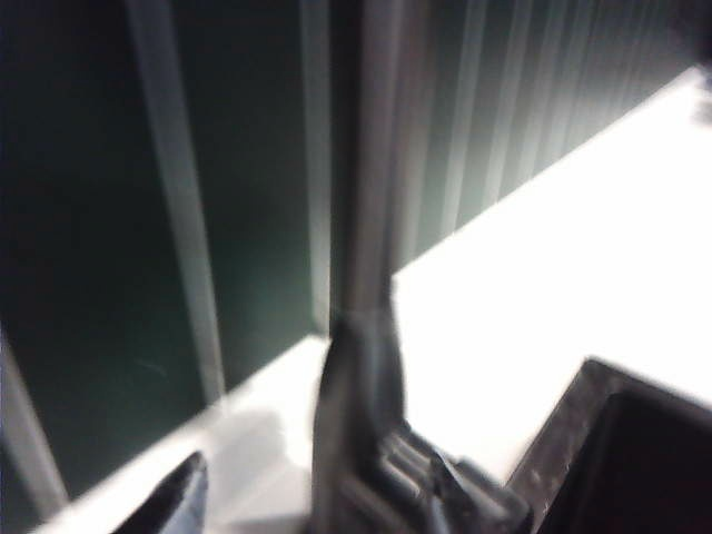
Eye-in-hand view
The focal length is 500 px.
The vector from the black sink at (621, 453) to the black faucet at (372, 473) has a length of 10 inches.
